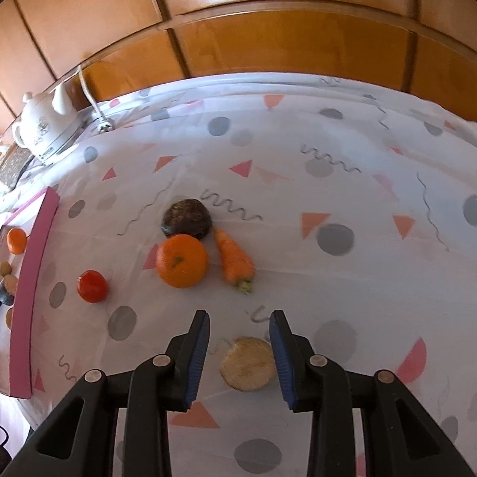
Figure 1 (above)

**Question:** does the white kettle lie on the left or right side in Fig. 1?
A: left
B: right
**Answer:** A

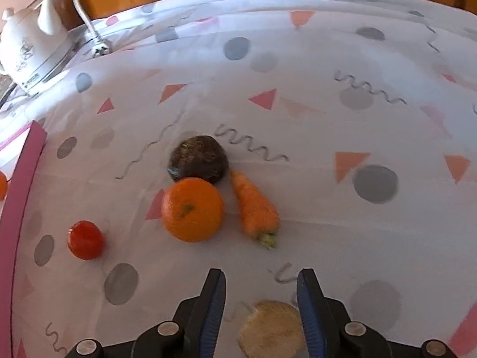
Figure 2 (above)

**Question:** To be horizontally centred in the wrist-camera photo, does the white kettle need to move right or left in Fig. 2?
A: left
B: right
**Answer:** B

